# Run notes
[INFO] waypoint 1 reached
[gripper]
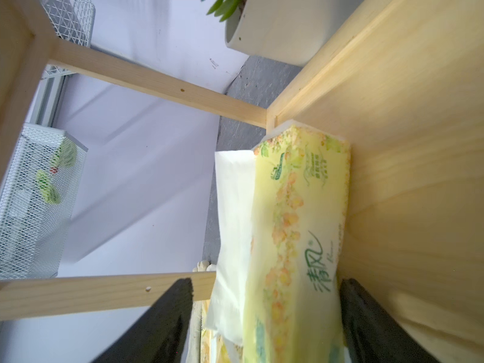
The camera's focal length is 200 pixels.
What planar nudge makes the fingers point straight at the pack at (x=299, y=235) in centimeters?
1.4 cm to the right and 3.0 cm up to line up with the pack at (x=299, y=235).
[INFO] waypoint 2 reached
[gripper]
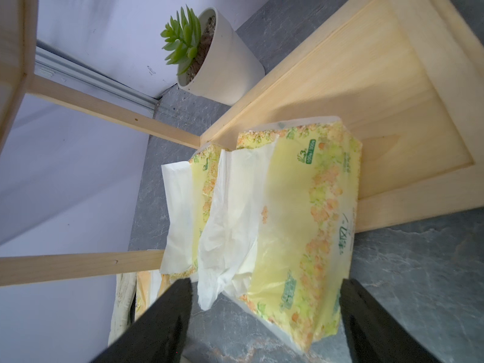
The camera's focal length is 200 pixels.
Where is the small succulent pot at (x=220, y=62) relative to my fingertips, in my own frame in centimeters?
It needs 5.1 cm to the left, 9.2 cm up and 19.3 cm forward.
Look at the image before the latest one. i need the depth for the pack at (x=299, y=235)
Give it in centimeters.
Looks like 8.3 cm.
